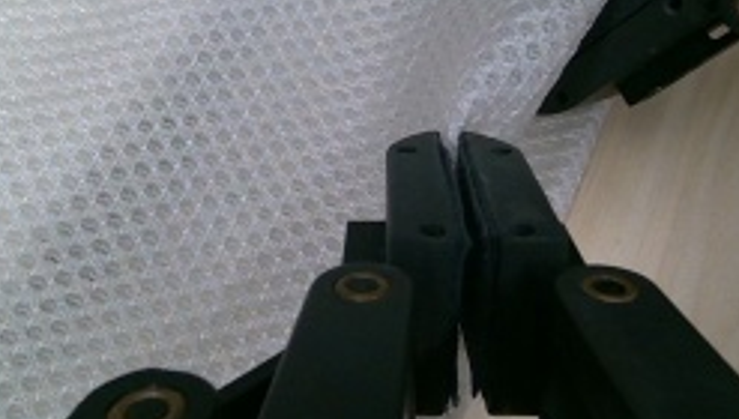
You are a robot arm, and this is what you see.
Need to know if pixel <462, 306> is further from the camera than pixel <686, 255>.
No

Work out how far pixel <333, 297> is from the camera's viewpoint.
6.8 cm

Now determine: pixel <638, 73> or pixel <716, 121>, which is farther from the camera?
Pixel <716, 121>

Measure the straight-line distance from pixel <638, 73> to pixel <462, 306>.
6.4 cm

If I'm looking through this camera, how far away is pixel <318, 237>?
11.3 cm

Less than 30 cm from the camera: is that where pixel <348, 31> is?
Yes

